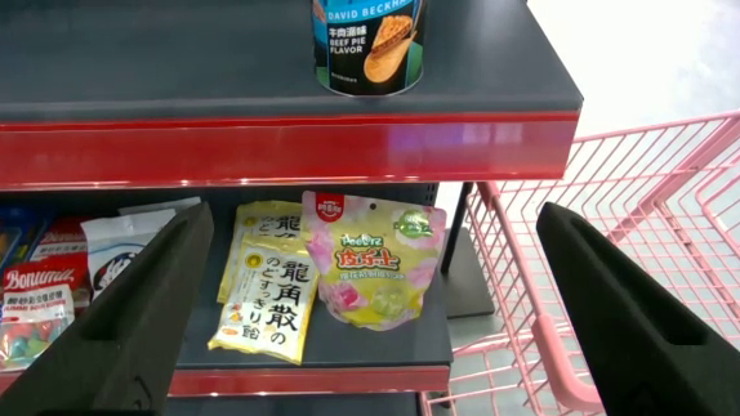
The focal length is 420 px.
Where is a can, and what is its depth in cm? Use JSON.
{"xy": [369, 31], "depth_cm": 22.1}
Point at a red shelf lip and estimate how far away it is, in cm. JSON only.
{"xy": [231, 381], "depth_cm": 59.3}
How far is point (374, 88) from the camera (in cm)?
24.7
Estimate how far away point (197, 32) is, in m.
0.308
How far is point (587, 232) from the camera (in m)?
0.109
